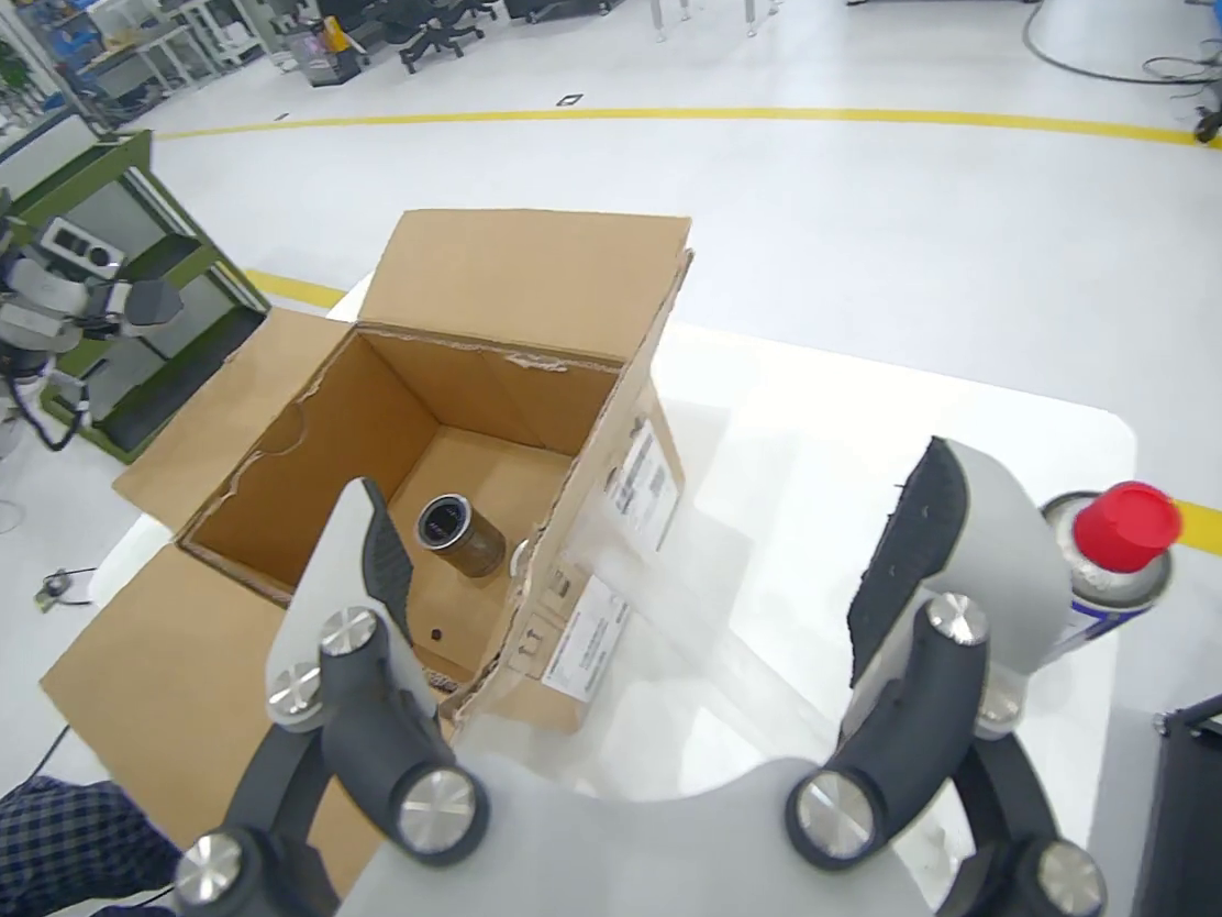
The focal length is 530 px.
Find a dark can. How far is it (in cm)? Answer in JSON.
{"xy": [464, 537], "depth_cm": 42.6}
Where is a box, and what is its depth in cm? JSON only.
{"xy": [522, 278], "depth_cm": 41.5}
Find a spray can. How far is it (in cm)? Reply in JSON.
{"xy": [1118, 551], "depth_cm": 21.5}
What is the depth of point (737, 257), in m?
1.718
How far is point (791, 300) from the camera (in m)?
1.553
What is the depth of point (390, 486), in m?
0.552
